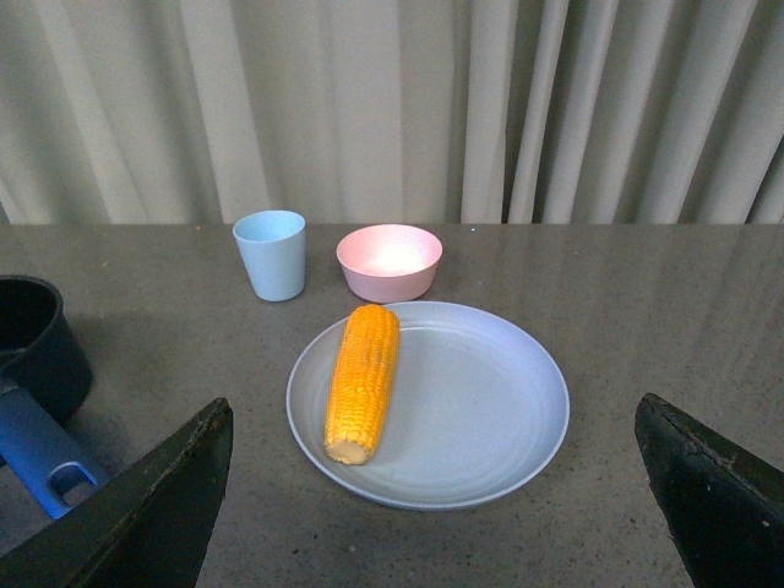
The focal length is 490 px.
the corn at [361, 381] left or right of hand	left
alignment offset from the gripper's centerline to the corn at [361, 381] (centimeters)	3.2 left, then 17.3 down
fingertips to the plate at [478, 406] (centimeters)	32.1
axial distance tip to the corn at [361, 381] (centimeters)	21.8
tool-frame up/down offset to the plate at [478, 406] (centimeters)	21.2 down
